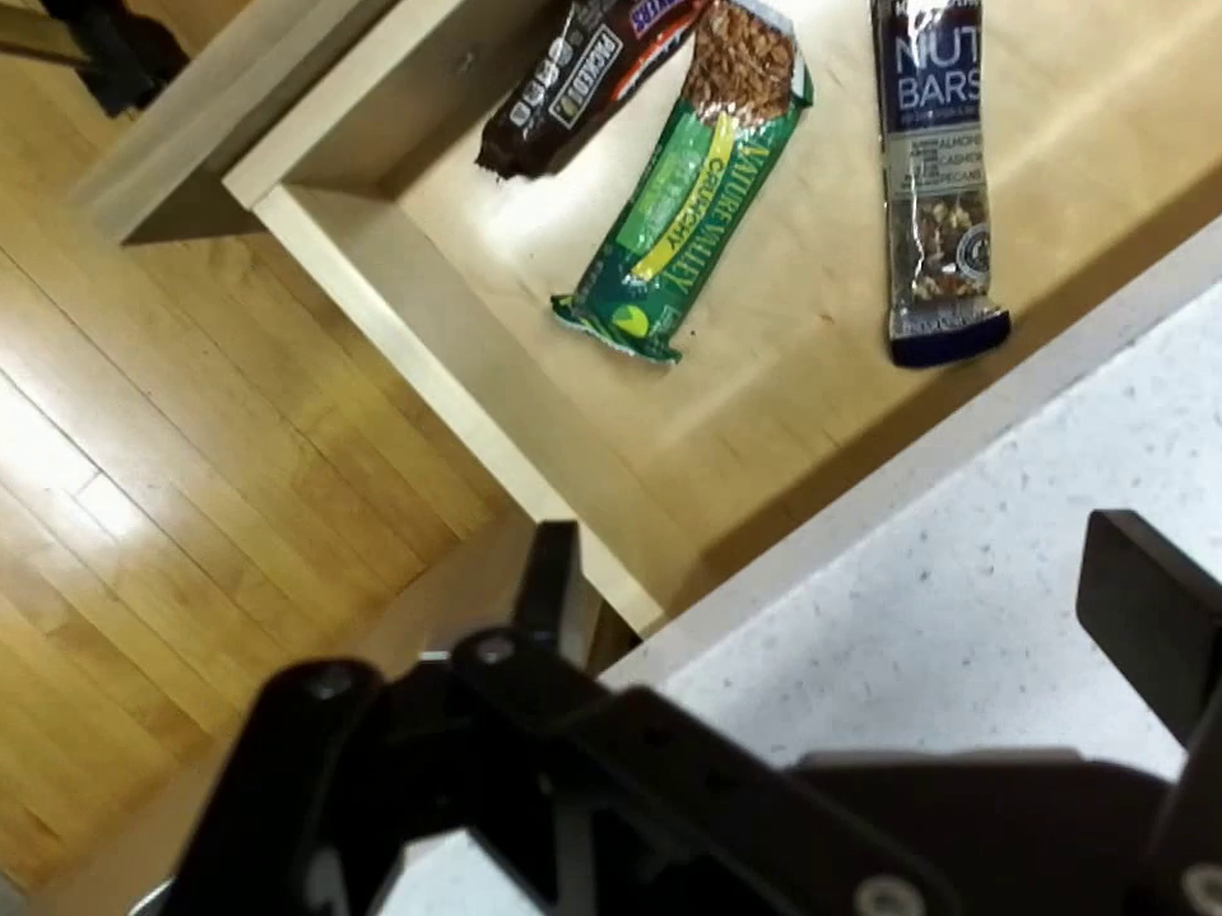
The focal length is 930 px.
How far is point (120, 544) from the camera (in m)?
1.195
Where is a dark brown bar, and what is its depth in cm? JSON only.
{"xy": [584, 89], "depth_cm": 33.1}
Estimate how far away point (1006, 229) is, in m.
0.360
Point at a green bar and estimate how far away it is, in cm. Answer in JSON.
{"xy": [686, 228], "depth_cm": 34.3}
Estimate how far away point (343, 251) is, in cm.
29.0
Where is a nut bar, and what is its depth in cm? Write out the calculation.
Location: (937, 191)
Edges: (884, 184), (985, 179)
Span in pixels = √((985 − 884)² + (184 − 179)²) = 101 px
Real span ≈ 3.6 cm
Depth = focal length × real span ÷ span in pixels = 930 × 3.6 ÷ 101 = 33.1 cm
